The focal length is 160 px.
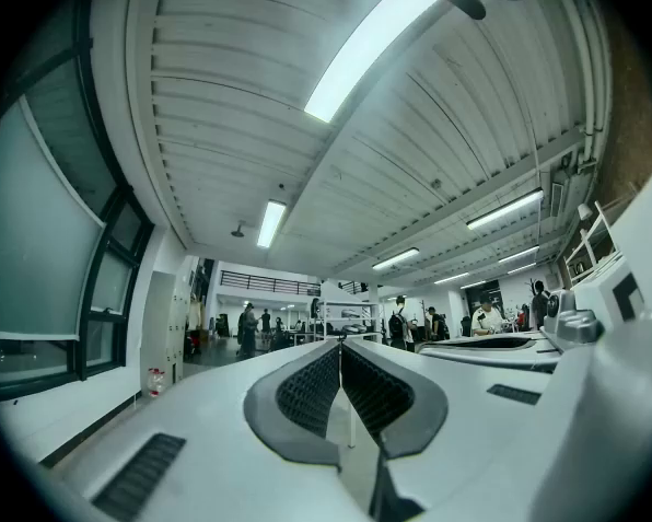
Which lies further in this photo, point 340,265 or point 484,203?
point 340,265

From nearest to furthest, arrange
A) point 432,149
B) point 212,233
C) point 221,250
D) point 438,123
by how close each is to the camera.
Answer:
point 438,123 < point 432,149 < point 212,233 < point 221,250

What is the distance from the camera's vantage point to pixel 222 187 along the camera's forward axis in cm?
181.3

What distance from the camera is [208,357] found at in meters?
3.24

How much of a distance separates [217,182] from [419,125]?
2.25 m

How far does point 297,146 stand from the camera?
1.37 metres

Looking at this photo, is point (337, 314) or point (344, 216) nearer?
point (344, 216)

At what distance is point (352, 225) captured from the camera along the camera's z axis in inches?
104.04

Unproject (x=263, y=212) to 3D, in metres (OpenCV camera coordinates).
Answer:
(-0.931, -0.708, 2.322)

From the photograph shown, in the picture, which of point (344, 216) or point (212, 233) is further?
point (212, 233)

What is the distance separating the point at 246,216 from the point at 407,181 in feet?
7.50

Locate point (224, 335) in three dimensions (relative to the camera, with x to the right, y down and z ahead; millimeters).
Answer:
(-4093, 2979, 5820)

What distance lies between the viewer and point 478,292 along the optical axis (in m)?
4.67

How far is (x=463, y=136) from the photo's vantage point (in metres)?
1.05

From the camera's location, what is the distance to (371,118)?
3.587 feet

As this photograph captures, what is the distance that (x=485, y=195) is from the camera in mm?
1515

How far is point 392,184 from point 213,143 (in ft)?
6.47

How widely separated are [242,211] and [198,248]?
1831 mm

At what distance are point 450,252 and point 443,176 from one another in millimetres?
2590

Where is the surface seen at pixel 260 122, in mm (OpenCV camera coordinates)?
(-572, -1184, 1125)

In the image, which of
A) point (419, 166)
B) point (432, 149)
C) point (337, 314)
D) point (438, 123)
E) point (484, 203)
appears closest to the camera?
point (438, 123)

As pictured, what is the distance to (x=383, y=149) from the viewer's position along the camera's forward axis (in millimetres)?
1363

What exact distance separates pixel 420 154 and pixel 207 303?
732.9 cm
